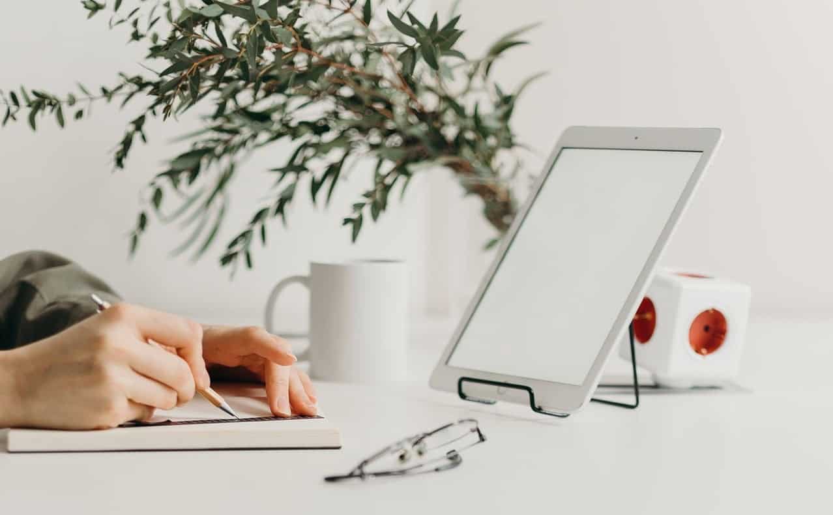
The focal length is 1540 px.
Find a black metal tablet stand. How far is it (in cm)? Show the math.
Location: (532, 394)
Opposite edges: (459, 395), (637, 382)
Span in pixels = sqrt((637 - 459)**2 + (395 - 382)**2) = 178 px
Real span ~ 13.4 cm
Distance = focal length * real span / span in pixels = 1540 * 13.4 / 178 = 115.9 cm
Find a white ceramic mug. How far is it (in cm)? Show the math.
Location: (352, 319)
Opposite edges: (321, 263), (386, 379)
Span in pixels = sqrt((386 - 321)**2 + (379 - 263)**2) = 133 px
Real span ~ 11.3 cm
Distance = focal length * real span / span in pixels = 1540 * 11.3 / 133 = 130.8 cm
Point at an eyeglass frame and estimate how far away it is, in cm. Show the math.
Location: (412, 442)
Opposite edges: (324, 480), (484, 435)
Span in pixels = sqrt((484 - 324)**2 + (480 - 435)**2) = 166 px
Real span ~ 10.9 cm
Distance = focal length * real span / span in pixels = 1540 * 10.9 / 166 = 101.1 cm
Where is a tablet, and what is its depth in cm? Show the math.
Location: (575, 266)
Opposite edges: (485, 397), (668, 129)
Span in pixels = sqrt((668 - 485)**2 + (397 - 129)**2) = 325 px
Real span ~ 25.5 cm
Distance = focal length * real span / span in pixels = 1540 * 25.5 / 325 = 120.8 cm
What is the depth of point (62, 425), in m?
1.016
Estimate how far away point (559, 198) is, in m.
1.252
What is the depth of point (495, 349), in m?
1.215
